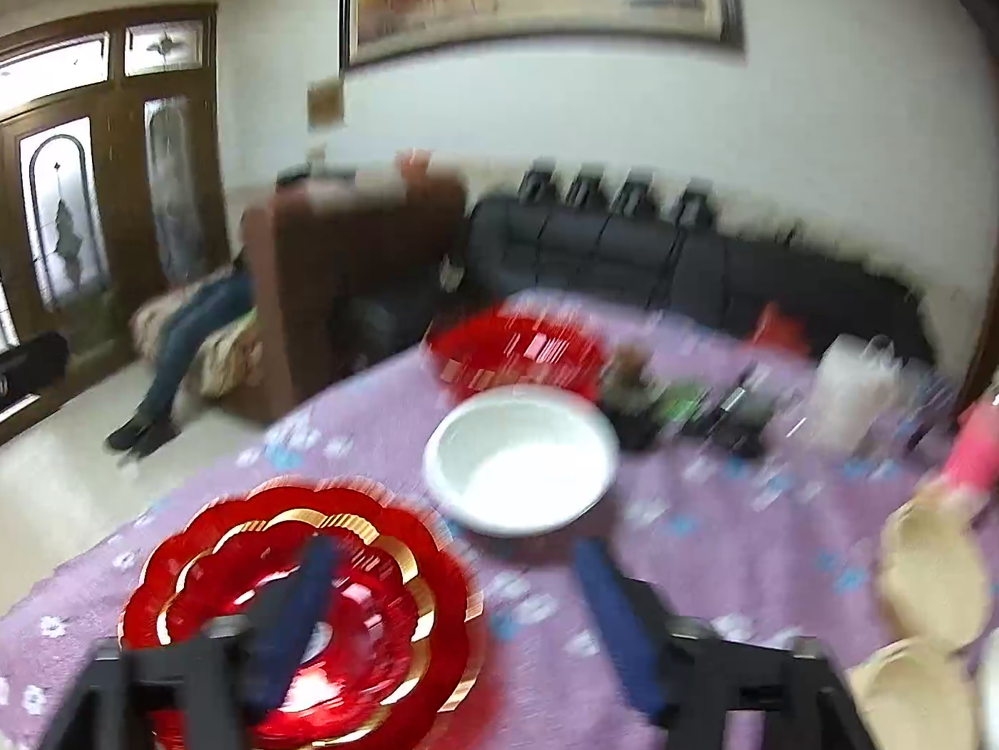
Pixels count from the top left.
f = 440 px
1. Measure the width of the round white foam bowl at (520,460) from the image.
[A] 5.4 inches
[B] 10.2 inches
[A] 5.4 inches
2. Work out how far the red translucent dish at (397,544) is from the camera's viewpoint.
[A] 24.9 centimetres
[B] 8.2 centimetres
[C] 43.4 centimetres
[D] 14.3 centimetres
[A] 24.9 centimetres
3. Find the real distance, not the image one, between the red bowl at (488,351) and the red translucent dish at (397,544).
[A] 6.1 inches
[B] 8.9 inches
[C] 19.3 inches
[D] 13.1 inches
[D] 13.1 inches
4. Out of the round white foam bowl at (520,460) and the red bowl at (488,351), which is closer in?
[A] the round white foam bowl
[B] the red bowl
[A] the round white foam bowl
